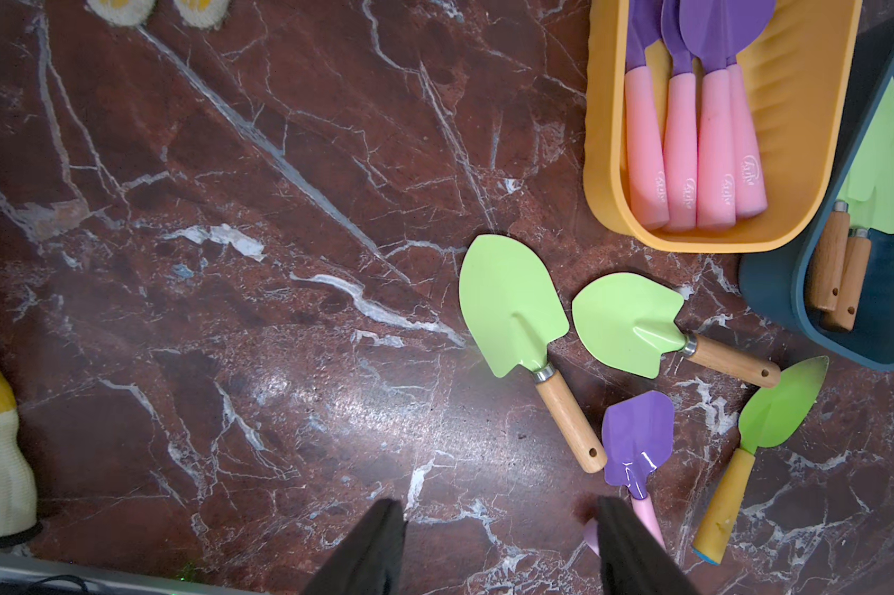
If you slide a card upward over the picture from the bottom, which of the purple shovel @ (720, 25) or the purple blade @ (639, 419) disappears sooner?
the purple blade
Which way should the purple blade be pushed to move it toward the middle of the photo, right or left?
left
